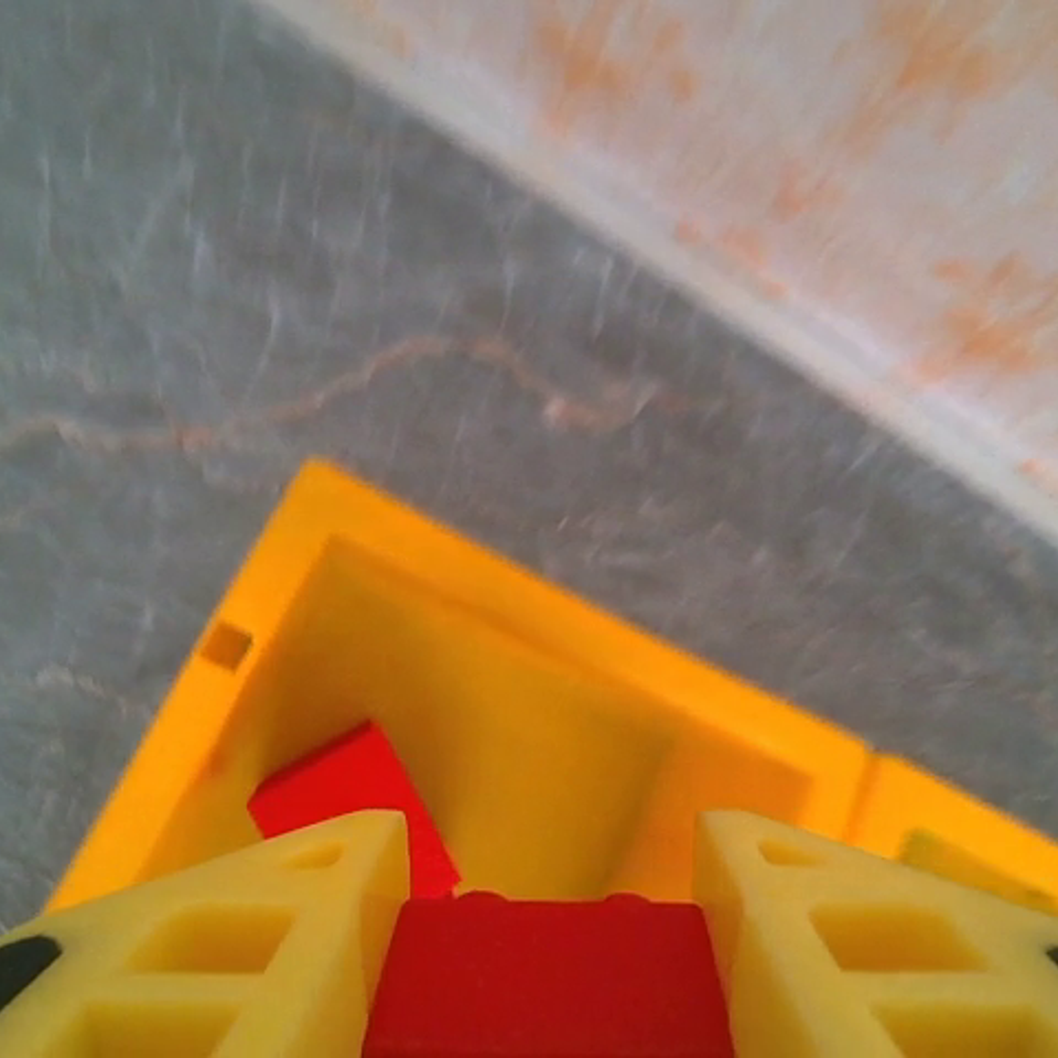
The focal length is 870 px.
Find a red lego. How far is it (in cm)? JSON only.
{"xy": [490, 975], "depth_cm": 7.5}
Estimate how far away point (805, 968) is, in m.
0.061
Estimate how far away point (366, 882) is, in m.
0.075
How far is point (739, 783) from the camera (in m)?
0.182
